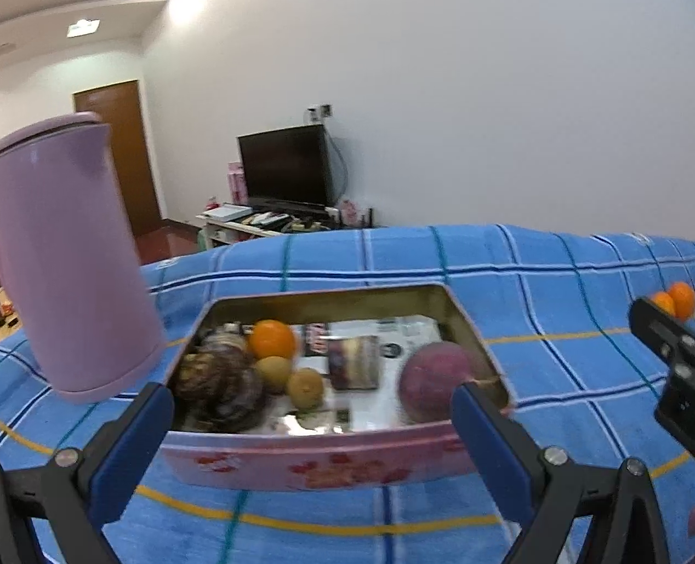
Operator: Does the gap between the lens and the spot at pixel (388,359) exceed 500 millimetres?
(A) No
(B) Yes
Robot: A
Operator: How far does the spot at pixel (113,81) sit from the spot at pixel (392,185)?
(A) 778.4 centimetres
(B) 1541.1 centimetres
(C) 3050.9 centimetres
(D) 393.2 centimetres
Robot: D
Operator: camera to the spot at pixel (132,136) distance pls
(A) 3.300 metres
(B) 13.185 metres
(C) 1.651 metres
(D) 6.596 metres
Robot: A
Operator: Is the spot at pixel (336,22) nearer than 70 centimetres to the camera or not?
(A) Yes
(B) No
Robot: B
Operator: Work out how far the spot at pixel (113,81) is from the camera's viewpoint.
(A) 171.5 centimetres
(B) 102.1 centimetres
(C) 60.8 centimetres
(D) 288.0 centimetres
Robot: D
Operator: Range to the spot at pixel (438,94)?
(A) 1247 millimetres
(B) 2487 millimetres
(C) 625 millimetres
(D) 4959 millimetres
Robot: A
